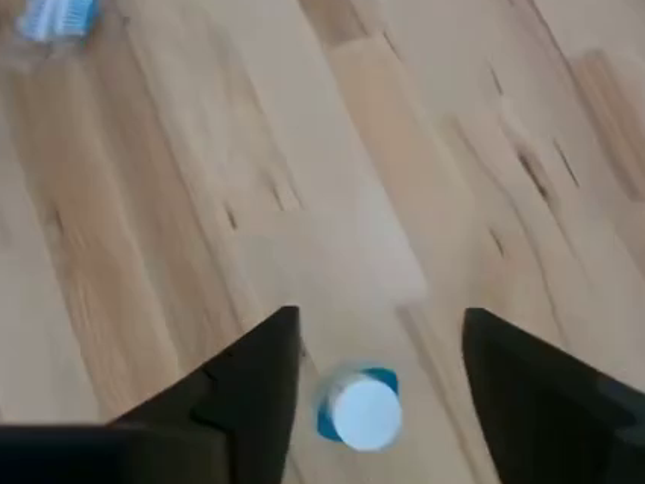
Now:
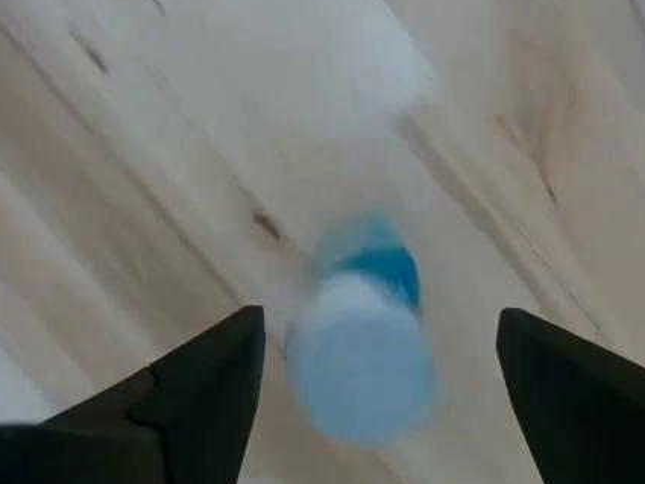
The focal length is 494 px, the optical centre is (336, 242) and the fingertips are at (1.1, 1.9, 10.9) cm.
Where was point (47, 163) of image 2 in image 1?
[178, 270]
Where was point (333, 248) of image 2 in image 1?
[340, 375]
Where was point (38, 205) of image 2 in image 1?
[161, 294]
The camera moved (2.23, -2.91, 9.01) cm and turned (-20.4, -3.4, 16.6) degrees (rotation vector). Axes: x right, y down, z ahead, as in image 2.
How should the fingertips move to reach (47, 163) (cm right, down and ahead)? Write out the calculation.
Match in image 1: (178, 270)
Lens distortion: small
With the camera's turn undone = (178, 270) rotated by (20.4, 3.4, -16.6) degrees = (195, 135)
Parallax in x = 195 - 47 = 148 px
Pixels from centre = 195 - 336 = -141 px
Depth = (focal length * move right - pixels from centre * move ahead) / parallax = (494 * 2.23 - (-141) * 9.01) / 148 = (1101.62 - (-1270.41)) / 148 = 2372.03 / 148 = 16.0 cm
Right of the camera = (x - centre x) * depth / focal length = (47 - 336) * 16.0 / 494 = -9.4 cm
Down from the camera = (y - centre y) * depth / focal length = (163 - 242) * 16.0 / 494 = -2.6 cm
Offset = (right, down, depth) - fingertips = (-9.4, -2.6, 16.0) - (1.1, 1.9, 10.9) = (-10.5, -4.5, 5.1) cm
Between the fingers? no
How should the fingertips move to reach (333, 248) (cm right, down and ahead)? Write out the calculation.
Match in image 1: (340, 375)
Lens distortion: small
With the camera's turn undone = (340, 375) rotated by (20.4, 3.4, -16.6) degrees = (381, 188)
Parallax in y = 188 - 248 = -60 px
Pixels from centre = 188 - 242 = -54 px
Depth = (focal length * move down - pixels from centre * move ahead) / parallax = (494 * (-2.91) - (-54) * 9.01) / (-60) = (-1437.54 - (-486.54)) / (-60) = -951 / (-60) = 15.8 cm
Right of the camera = (x - centre x) * depth / focal length = (333 - 336) * 15.8 / 494 = -0.1 cm
Down from the camera = (y - centre y) * depth / focal length = (248 - 242) * 15.8 / 494 = 0.2 cm
Offset = (right, down, depth) - fingertips = (-0.1, 0.2, 15.8) - (1.1, 1.9, 10.9) = (-1.2, -1.7, 4.9) cm
Between the fingers? no
